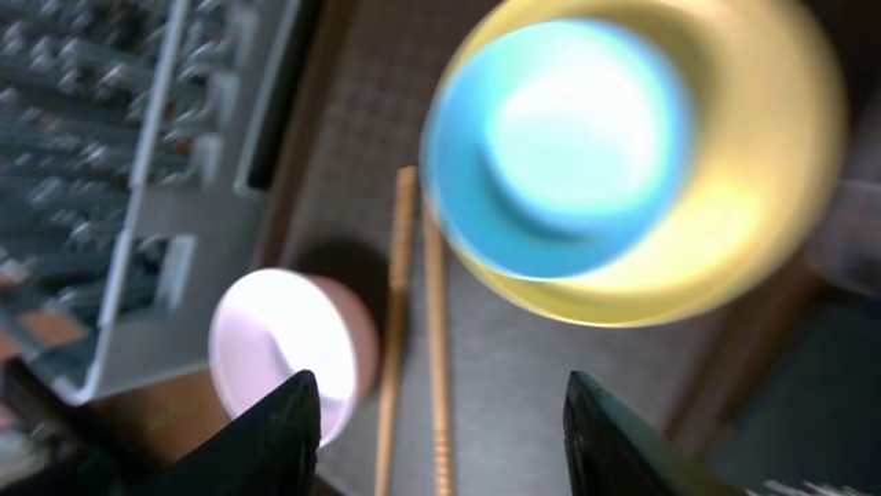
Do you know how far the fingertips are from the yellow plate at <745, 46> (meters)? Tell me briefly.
The gap is 0.224m.

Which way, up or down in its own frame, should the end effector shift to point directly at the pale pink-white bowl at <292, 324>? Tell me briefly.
The gripper should go down.

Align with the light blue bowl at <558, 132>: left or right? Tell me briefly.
For the light blue bowl at <558, 132>, it's right.

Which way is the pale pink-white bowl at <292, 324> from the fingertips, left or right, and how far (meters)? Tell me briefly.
Approximately 0.109m to the left.

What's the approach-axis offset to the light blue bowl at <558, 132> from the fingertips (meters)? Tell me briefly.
About 0.184m along the axis.

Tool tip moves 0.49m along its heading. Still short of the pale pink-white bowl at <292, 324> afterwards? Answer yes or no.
No.

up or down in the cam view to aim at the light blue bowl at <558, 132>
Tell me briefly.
Looks like up.

